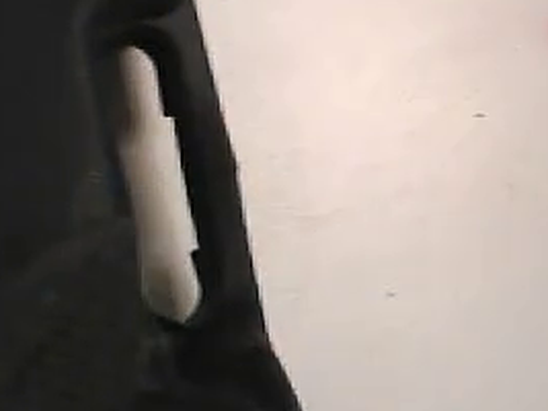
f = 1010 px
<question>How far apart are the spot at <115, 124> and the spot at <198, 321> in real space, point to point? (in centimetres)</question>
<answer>9.6</answer>
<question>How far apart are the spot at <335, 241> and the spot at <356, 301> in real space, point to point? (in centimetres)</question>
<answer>2.3</answer>
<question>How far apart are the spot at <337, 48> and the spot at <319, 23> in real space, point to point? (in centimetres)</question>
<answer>1.2</answer>
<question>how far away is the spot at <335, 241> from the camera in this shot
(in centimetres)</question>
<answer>39.1</answer>
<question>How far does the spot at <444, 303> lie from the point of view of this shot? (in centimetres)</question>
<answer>40.4</answer>
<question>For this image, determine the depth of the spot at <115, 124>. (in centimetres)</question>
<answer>36.8</answer>
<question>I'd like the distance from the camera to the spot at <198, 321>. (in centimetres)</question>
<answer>30.3</answer>
